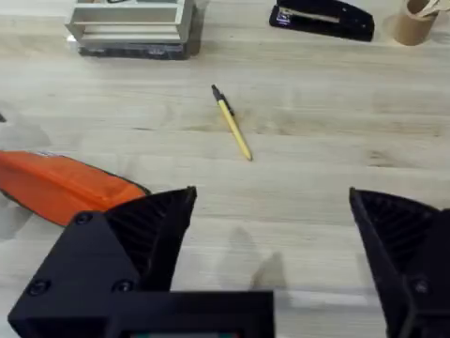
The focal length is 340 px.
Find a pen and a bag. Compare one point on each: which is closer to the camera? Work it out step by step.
Pen: at (232, 124), depth ≈ 53.4 cm
Bag: at (54, 183), depth ≈ 43.2 cm
Depths: 43.2 < 53.4
Answer: bag
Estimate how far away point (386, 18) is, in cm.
62.2
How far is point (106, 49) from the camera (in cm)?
58.5
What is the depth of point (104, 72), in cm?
59.2
